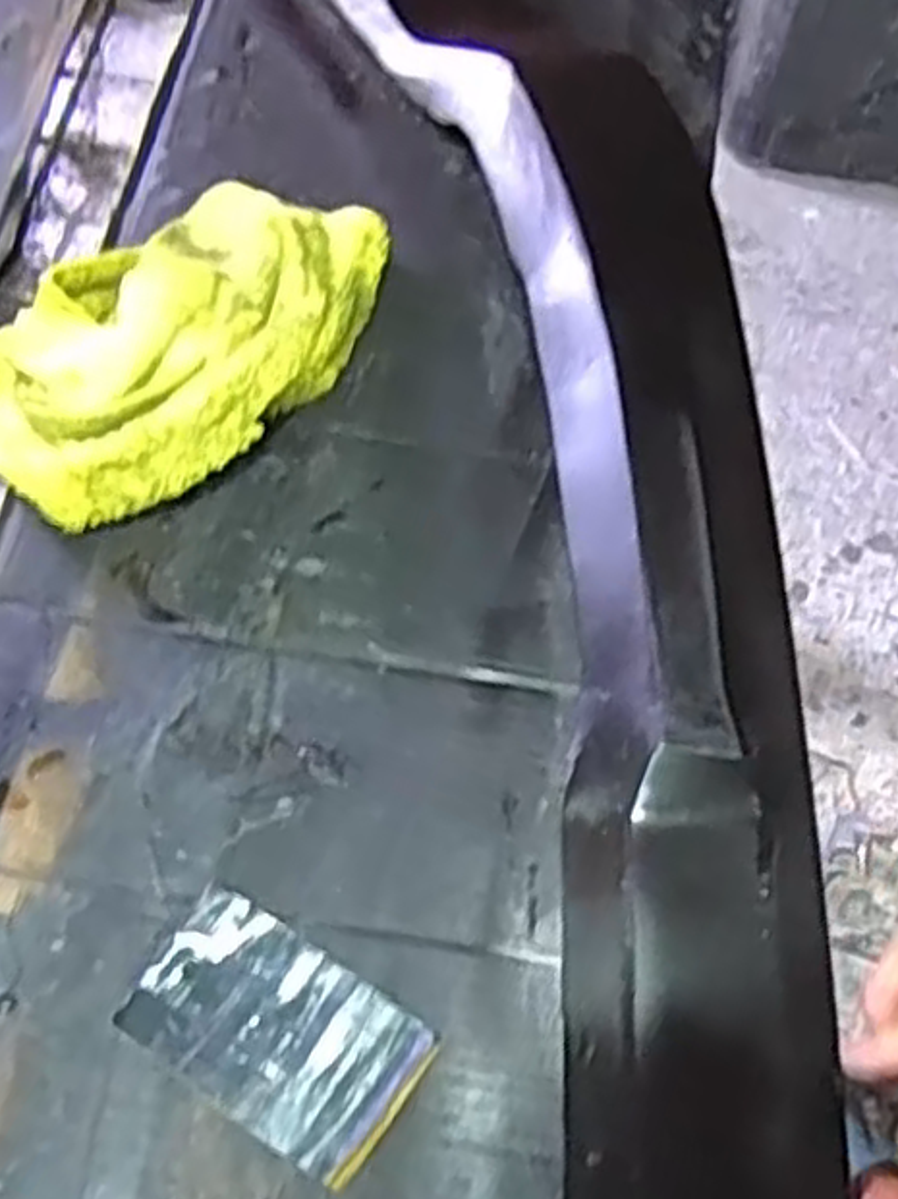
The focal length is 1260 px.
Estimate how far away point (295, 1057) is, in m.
0.50
